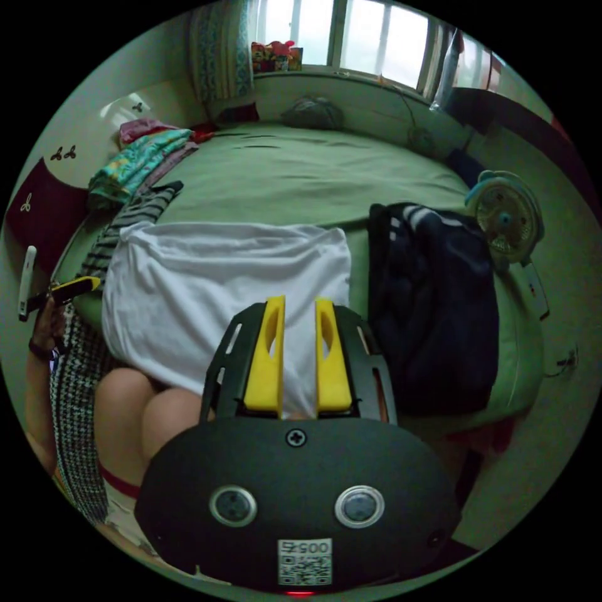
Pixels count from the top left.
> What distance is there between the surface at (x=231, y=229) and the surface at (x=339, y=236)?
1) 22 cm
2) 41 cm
1
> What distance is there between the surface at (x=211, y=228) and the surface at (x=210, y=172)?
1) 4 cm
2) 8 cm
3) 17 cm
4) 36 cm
4
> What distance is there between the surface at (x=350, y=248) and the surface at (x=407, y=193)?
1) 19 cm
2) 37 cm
2
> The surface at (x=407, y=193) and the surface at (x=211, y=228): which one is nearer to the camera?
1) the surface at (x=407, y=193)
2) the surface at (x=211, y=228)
2
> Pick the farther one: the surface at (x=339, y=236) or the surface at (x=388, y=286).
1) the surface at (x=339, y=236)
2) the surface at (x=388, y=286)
1
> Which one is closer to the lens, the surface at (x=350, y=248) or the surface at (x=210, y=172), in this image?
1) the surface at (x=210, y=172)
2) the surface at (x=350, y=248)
2
